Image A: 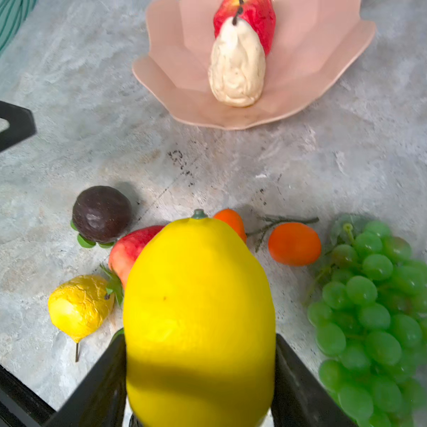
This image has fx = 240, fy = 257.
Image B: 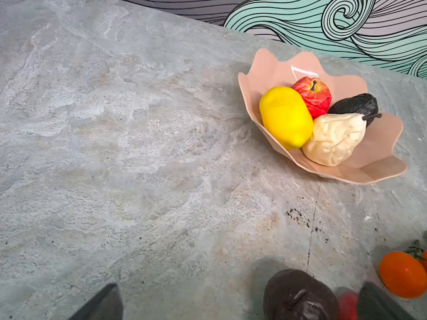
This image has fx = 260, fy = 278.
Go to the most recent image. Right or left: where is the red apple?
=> right
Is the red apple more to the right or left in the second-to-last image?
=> left
